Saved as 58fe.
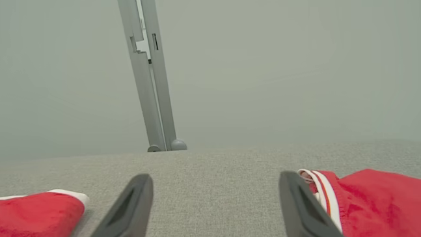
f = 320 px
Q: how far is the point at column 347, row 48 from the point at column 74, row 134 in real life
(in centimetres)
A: 67.7
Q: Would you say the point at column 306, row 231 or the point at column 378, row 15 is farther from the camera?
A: point at column 378, row 15
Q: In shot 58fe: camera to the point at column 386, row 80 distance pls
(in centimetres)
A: 72.7
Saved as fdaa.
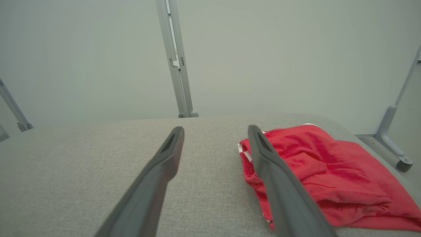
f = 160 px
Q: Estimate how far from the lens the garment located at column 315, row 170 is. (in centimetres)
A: 19.7
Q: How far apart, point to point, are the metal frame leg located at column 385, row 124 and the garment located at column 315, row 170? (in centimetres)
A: 89.2
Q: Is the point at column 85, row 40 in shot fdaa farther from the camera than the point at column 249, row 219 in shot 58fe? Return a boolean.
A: true
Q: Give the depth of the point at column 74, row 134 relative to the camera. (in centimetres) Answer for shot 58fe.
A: 82.3
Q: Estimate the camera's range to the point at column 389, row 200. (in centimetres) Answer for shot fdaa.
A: 17.1
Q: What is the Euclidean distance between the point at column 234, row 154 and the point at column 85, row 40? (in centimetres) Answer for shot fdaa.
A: 81.6
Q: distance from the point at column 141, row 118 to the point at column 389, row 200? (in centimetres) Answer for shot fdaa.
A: 89.0
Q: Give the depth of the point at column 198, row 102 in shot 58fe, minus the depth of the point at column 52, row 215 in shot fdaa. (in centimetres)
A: 54.4
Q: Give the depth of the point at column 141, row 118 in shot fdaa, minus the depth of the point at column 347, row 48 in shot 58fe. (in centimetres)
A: 14.6
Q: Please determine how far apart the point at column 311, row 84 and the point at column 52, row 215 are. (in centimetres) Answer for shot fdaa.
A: 87.9
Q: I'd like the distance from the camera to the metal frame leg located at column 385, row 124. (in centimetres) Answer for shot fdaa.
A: 74.3
